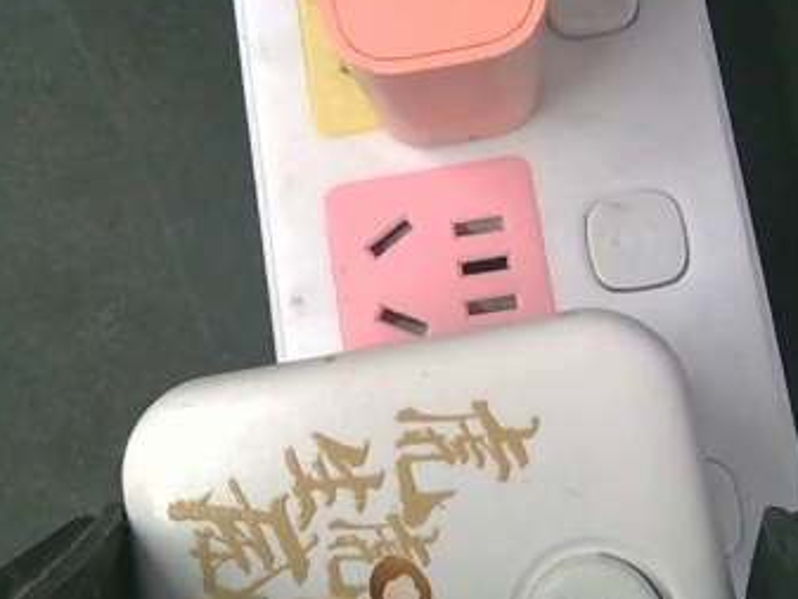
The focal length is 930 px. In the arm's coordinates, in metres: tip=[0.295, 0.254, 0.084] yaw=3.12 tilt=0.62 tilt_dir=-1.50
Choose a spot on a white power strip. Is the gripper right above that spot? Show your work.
White power strip: at (628, 147)
Going straight down, the gripper lands at: (448, 562)
Error right in the image ~ 0.026 m
Error up in the image ~ 0.055 m
Image right, in the arm's axes = (cos(yaw), sin(yaw)) = (cos(3.12), sin(3.12)) = (-1.000, 0.022)
Image up, in the arm's axes = (-sin(yaw), cos(yaw)) = (-0.022, -1.000)
Move = error right * image right + error up * image up = 0.026 * (-1.000, 0.022) + 0.055 * (-0.022, -1.000) = (-0.027, -0.054) m
Target = tip + move = (0.295, 0.254) + (-0.027, -0.054) = (0.268, 0.200) m
Distance to move = sqrt((-0.027)**2 + (-0.054)**2) = 0.060 m
Lined up (within 0.02 m)? 0.060 >= 0.02, so no
